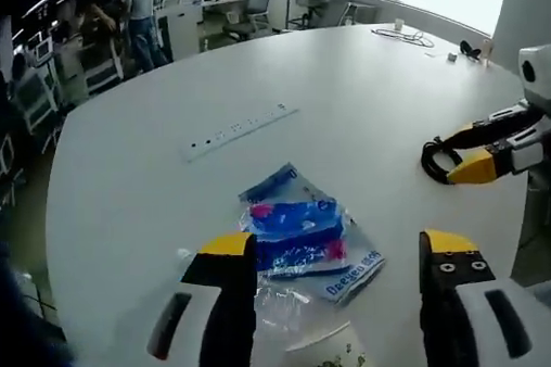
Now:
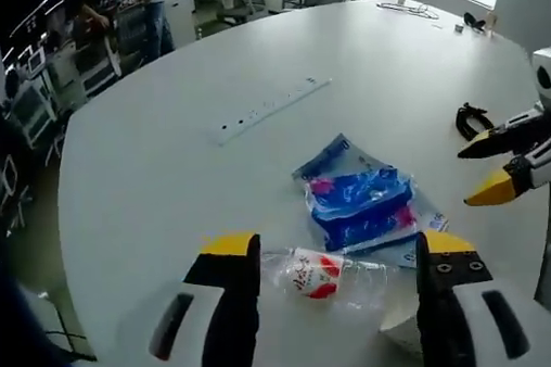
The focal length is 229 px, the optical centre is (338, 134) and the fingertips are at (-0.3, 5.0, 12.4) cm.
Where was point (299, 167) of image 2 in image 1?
[246, 191]
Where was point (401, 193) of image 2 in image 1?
[332, 227]
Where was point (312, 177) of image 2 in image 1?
[257, 201]
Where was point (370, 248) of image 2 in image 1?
[296, 274]
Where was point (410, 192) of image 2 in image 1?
[341, 227]
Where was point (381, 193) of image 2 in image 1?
[313, 224]
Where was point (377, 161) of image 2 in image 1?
[321, 192]
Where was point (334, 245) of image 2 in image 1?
[261, 266]
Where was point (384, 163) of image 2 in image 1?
[327, 195]
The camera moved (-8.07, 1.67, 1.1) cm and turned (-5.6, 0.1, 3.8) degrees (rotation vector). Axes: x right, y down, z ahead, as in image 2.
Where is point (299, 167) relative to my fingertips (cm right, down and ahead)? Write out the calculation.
Match in image 1: (246, 191)
Lens distortion: too large to triangulate
Depth ≈ 31.7 cm
Right of the camera ≈ -5.5 cm
Down from the camera ≈ 4.7 cm
From the fingertips = (right, down, depth) - fingertips = (-5.5, 4.7, 31.7) - (-0.3, 5.0, 12.4) = (-5.2, -0.3, 19.3) cm
Between the fingers? no
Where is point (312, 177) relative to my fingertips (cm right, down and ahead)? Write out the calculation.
Match in image 1: (257, 201)
Lens distortion: too large to triangulate
Depth ≈ 32.2 cm
Right of the camera ≈ -3.7 cm
Down from the camera ≈ 6.2 cm
From the fingertips = (right, down, depth) - fingertips = (-3.7, 6.2, 32.2) - (-0.3, 5.0, 12.4) = (-3.4, 1.2, 19.8) cm
Between the fingers? no
